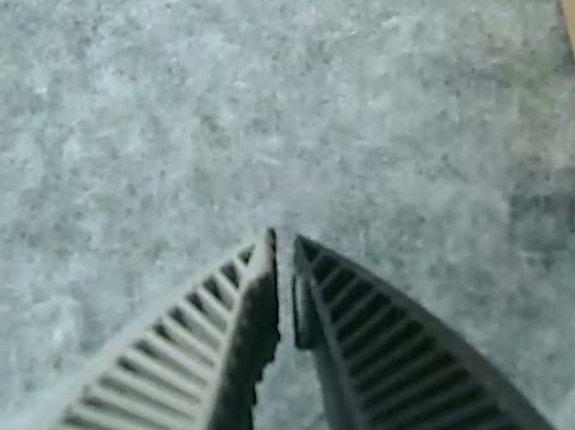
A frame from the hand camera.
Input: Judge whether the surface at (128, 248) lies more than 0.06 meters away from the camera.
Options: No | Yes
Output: Yes
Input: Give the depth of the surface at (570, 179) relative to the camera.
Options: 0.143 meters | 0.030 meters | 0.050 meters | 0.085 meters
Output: 0.143 meters
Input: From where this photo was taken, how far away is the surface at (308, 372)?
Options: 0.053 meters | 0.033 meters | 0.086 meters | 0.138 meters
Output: 0.138 meters
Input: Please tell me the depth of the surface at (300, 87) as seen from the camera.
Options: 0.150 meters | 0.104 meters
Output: 0.150 meters
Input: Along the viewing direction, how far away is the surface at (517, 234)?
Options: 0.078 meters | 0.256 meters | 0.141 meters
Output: 0.141 meters
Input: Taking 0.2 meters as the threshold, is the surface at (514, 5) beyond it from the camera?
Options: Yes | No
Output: No
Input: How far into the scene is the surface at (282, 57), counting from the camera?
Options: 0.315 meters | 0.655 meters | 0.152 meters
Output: 0.152 meters
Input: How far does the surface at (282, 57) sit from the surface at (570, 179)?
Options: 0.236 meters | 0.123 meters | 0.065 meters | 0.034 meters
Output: 0.065 meters
